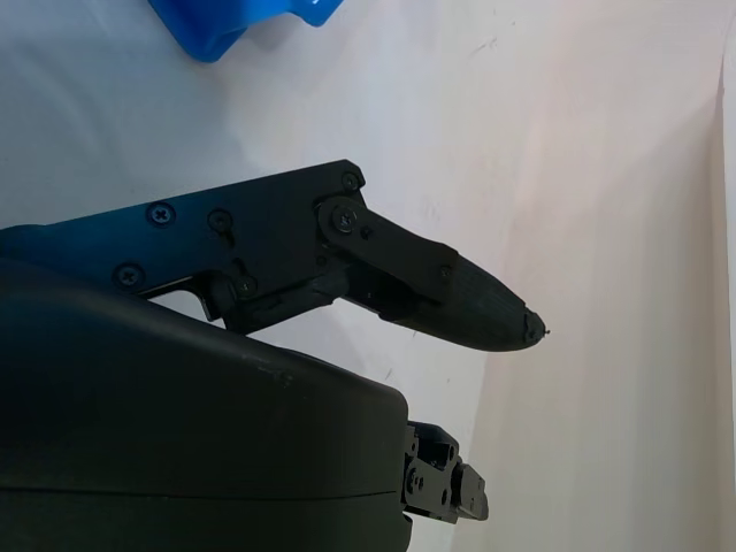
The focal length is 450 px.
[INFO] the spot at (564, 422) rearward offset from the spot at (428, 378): 13.8 in
